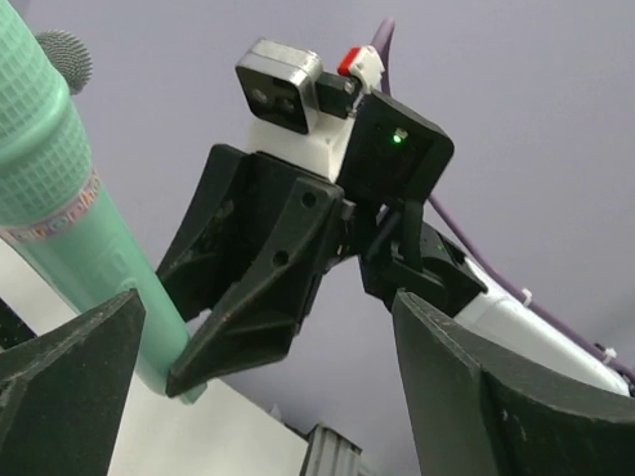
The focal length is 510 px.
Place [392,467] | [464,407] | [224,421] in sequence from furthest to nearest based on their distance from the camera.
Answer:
[392,467] > [224,421] > [464,407]

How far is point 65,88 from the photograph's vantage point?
0.13 metres

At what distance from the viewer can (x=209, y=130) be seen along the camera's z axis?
0.74 meters

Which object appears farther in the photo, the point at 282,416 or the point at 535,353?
the point at 282,416

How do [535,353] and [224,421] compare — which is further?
[224,421]

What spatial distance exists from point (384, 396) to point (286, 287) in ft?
2.09

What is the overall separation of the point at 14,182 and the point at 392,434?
842 millimetres

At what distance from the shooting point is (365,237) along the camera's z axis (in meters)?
0.36

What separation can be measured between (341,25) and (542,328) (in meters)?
0.46

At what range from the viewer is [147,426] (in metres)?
0.67

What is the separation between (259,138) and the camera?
288 millimetres

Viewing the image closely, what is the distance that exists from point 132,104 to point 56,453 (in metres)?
0.74

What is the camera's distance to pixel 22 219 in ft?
0.44

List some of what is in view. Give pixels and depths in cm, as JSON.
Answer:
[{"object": "green microphone", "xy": [3, 173], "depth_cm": 12.0}]

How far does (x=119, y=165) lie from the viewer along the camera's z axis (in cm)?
78.3

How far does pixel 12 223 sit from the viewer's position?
0.14m

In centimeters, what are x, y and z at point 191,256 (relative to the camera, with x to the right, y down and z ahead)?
(-6.7, 1.0, 26.4)

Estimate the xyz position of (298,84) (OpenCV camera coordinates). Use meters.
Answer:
(-0.010, -0.075, 0.247)
